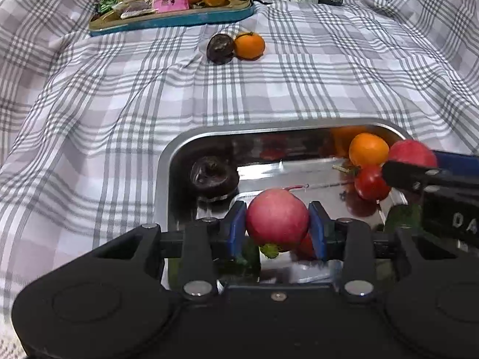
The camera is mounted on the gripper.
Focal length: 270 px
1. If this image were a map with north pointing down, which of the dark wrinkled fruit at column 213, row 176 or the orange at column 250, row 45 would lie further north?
the dark wrinkled fruit
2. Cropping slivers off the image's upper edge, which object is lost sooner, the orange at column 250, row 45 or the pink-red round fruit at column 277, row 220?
the orange
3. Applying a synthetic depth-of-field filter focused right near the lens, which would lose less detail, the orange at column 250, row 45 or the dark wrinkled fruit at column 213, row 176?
the dark wrinkled fruit
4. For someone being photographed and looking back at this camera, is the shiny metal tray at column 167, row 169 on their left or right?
right
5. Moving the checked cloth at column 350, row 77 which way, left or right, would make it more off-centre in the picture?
right
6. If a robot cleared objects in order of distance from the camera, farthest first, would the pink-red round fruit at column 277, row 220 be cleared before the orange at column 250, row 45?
no
